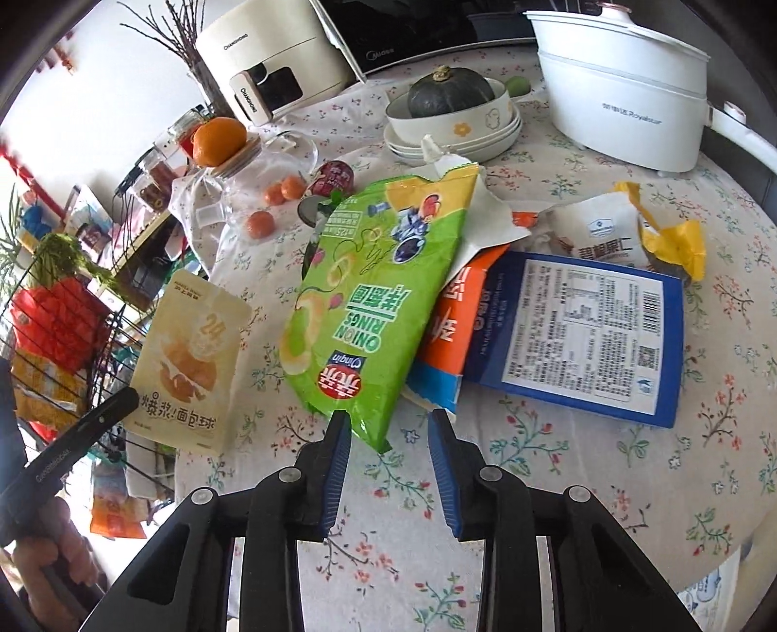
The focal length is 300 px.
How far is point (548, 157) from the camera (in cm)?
25.5
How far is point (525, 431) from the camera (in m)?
0.157
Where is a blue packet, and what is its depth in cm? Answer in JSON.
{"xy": [583, 340], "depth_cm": 13.8}
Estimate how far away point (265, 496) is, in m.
0.067
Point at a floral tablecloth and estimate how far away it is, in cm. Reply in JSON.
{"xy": [559, 467], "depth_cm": 13.9}
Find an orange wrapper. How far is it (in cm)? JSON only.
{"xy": [445, 335], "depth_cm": 15.3}
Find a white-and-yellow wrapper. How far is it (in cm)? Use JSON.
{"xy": [607, 233], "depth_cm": 15.1}
